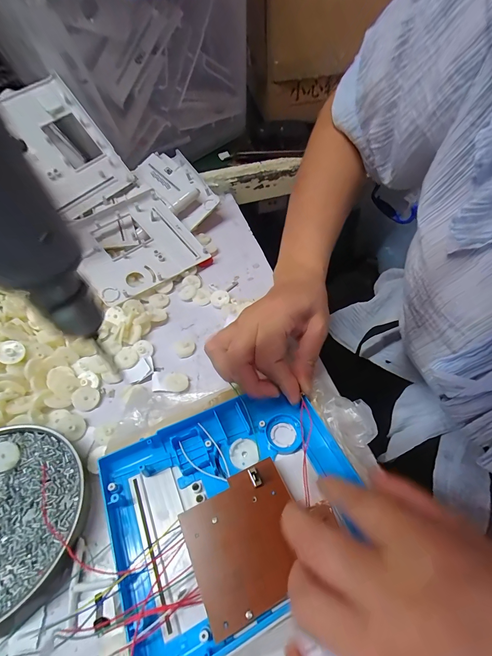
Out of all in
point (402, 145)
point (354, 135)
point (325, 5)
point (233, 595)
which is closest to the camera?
point (233, 595)

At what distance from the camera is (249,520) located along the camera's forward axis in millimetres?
187

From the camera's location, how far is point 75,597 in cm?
19.7

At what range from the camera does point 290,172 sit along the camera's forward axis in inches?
21.07

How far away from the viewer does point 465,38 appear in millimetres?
183

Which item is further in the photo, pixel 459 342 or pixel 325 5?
pixel 325 5

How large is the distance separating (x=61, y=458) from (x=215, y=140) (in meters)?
0.581

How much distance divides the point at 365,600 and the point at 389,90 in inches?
13.78

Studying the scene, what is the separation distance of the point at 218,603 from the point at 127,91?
58.8 cm

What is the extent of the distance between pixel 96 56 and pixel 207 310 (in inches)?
15.34

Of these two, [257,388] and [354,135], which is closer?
[257,388]

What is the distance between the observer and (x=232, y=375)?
0.229 m

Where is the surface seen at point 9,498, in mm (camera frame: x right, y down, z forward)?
(-190, 139, 238)

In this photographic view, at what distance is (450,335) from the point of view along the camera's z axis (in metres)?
0.205

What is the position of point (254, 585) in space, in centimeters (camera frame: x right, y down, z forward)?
(0.5, 15.3, 16.5)

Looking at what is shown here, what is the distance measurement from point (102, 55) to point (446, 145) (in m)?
0.463

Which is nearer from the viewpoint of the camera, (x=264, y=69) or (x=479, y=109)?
(x=479, y=109)

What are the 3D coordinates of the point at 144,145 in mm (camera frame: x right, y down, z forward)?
(-170, -305, 523)

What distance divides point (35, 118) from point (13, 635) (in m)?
0.516

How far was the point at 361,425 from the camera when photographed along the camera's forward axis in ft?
0.748

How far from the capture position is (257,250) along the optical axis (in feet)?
1.370

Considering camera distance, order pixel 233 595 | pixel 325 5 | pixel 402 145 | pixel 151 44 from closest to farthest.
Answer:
pixel 233 595, pixel 402 145, pixel 151 44, pixel 325 5

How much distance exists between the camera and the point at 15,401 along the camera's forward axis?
11.05 inches
